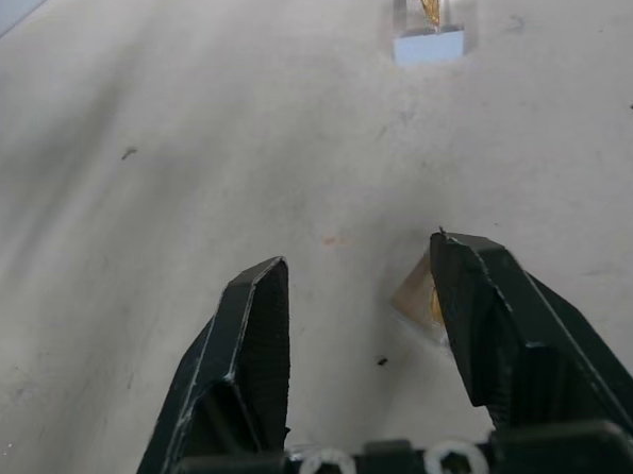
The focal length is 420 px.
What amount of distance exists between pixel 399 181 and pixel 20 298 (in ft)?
0.55

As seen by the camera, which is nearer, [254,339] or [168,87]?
[254,339]

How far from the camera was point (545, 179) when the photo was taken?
14.0cm

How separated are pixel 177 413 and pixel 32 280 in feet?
0.54

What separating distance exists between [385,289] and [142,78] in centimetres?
19.2

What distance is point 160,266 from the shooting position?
0.17 metres

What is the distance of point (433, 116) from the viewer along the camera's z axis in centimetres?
16.6

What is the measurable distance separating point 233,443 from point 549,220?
11.6cm

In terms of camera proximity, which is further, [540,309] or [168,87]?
[168,87]

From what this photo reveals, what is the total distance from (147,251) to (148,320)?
31 millimetres

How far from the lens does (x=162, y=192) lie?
7.54 inches

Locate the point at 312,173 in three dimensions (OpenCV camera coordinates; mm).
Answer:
(-2, -26, 169)

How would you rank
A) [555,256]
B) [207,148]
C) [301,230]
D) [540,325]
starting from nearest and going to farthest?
1. [540,325]
2. [555,256]
3. [301,230]
4. [207,148]

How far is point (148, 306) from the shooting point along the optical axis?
0.17 meters

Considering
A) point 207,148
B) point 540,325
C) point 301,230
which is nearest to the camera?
point 540,325

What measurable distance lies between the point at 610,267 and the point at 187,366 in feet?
0.39

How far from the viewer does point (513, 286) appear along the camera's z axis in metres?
0.07

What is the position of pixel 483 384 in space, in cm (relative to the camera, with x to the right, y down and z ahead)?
(2.9, 2.6, 7.3)

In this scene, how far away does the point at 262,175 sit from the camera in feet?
0.58

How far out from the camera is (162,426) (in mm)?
60

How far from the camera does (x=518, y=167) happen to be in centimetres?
14.5

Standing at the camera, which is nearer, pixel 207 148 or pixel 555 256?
pixel 555 256

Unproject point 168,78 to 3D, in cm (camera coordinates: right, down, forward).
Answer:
(-8.1, -8.8, 23.0)
